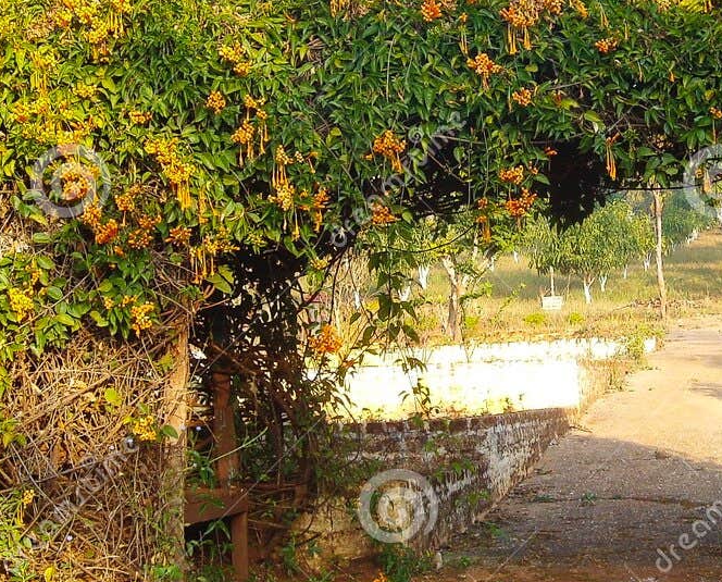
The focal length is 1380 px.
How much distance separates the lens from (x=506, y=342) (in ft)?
87.5

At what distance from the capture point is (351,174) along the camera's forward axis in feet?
24.9

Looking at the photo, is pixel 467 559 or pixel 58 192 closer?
pixel 58 192

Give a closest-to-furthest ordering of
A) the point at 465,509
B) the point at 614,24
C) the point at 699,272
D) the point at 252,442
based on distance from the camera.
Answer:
the point at 614,24
the point at 252,442
the point at 465,509
the point at 699,272

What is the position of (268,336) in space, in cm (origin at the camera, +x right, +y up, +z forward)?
(-64, -32, 986)

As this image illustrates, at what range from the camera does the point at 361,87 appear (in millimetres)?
7470

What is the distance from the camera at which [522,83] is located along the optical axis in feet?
24.0

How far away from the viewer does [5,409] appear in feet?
24.9

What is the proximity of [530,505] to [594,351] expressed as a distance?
1203 cm

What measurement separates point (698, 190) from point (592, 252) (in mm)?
25804

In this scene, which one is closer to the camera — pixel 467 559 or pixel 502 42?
pixel 502 42

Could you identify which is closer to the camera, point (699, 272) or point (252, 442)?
point (252, 442)

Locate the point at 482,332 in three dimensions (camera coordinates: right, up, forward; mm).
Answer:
(2695, -917, 30664)

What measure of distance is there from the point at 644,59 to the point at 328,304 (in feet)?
13.4

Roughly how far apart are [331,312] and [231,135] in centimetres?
315

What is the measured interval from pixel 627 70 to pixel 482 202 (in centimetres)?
105

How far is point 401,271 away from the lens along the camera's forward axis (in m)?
8.25

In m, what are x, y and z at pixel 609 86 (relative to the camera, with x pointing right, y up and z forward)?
(1.31, 1.08, 7.22)

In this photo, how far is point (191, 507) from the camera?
8.53 m

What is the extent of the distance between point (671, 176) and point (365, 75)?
174cm

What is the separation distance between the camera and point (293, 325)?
990 cm

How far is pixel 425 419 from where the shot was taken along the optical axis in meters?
11.6

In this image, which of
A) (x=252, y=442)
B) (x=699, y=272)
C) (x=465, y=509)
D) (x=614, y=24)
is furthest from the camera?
(x=699, y=272)
